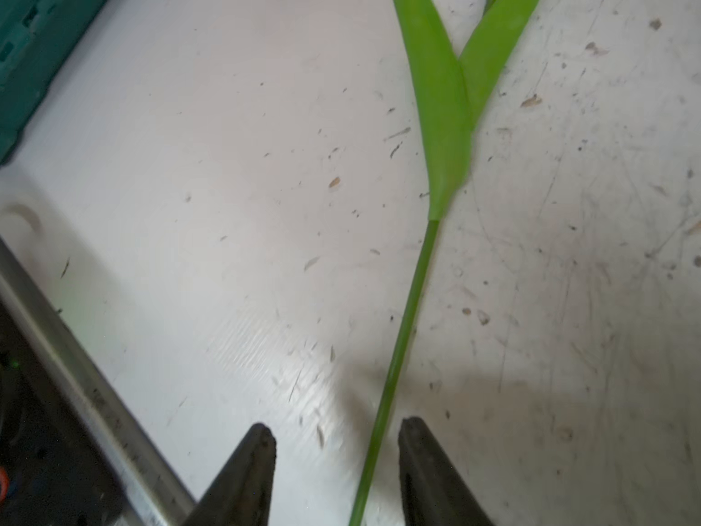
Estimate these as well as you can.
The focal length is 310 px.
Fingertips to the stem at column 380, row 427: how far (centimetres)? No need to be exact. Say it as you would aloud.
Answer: Four centimetres
